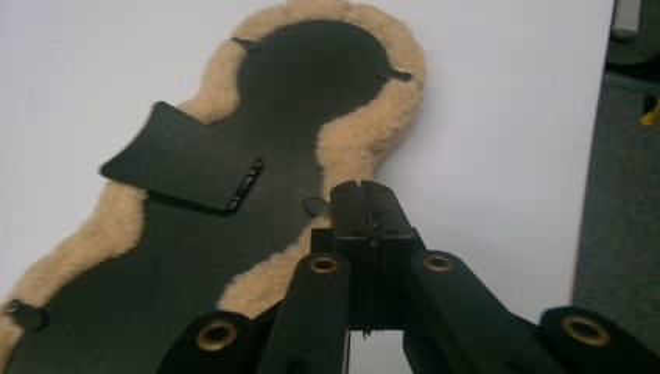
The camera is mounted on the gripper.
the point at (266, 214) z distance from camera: 15.7 centimeters
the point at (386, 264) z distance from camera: 7.8 centimeters
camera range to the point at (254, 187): 16.5 centimeters
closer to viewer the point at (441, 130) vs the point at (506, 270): the point at (506, 270)
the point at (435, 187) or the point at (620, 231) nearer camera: the point at (435, 187)
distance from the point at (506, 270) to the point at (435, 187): 5.6 centimeters
